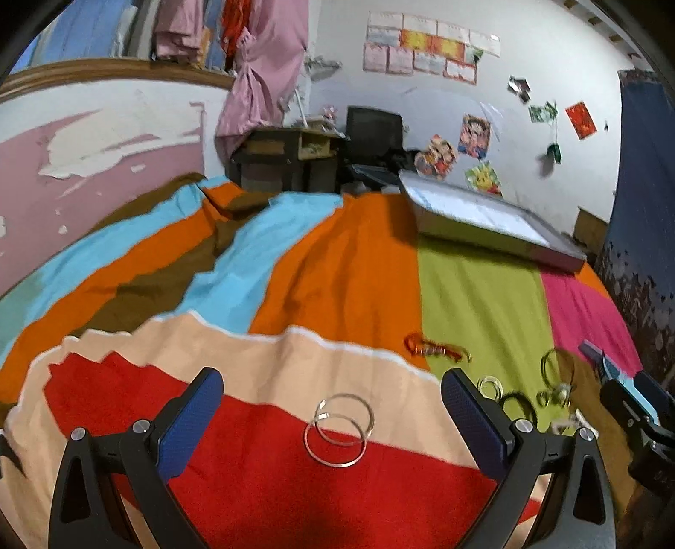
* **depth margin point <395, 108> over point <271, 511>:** 169 cm.
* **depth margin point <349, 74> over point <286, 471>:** 160 cm.
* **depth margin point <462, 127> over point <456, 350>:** 148 cm.
